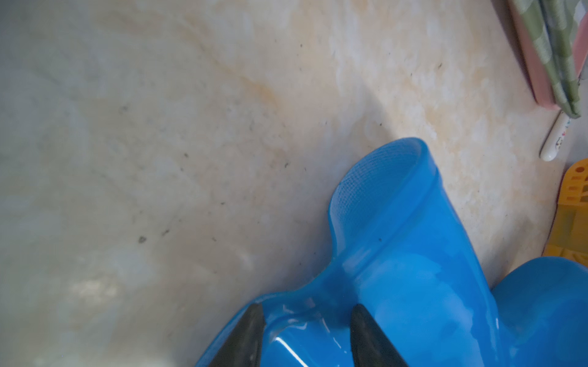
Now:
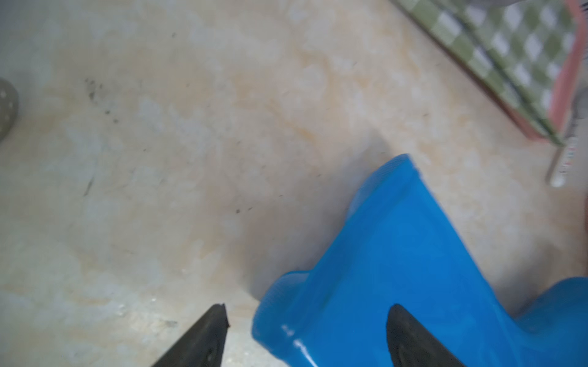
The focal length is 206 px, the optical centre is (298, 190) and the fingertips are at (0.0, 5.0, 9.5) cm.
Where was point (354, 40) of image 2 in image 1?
out of view
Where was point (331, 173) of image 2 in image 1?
[307, 159]
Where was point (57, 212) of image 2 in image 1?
out of view
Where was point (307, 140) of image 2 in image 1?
[268, 104]
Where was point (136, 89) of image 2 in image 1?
out of view
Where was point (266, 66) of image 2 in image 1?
out of view
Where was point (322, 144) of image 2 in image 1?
[291, 111]
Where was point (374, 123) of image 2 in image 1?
[371, 76]
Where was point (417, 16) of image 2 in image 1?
out of view
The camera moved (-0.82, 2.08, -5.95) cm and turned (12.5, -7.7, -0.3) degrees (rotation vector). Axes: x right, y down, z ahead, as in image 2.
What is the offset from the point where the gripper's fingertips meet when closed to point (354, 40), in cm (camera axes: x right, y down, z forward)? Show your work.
In image 1: out of view, so can't triangulate
Depth: about 17.4 cm
Right of the camera: about 4.7 cm
Down from the camera: about -11.9 cm
Offset = (right, down, depth) - fingertips = (4.7, -11.9, 17.4) - (0.0, 5.0, 9.5) = (4.7, -16.9, 7.9) cm
Would the fingertips close on that exact spot? no
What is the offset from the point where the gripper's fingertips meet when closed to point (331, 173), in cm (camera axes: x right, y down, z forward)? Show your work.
In image 1: (307, 159)
Lens distortion: small
Without the rotation = (307, 159) rotated by (-12.5, 7.7, 0.3) degrees = (335, 204)
Parallax in y = 204 - 173 = 31 px
Pixels from centre = 204 - 190 = 14 px
Depth = (focal length * move down - pixels from centre * move ahead) / parallax = (206 * 2.08 - 14 * (-5.95)) / 31 = (428.48 - (-83.3)) / 31 = 511.78 / 31 = 16.5 cm
Right of the camera = (x - centre x) * depth / focal length = (331 - 298) * 16.5 / 206 = 2.6 cm
Down from the camera = (y - centre y) * depth / focal length = (173 - 190) * 16.5 / 206 = -1.4 cm
Offset = (right, down, depth) - fingertips = (2.6, -1.4, 16.5) - (0.0, 5.0, 9.5) = (2.6, -6.4, 7.0) cm
Would the fingertips close on that exact spot? no
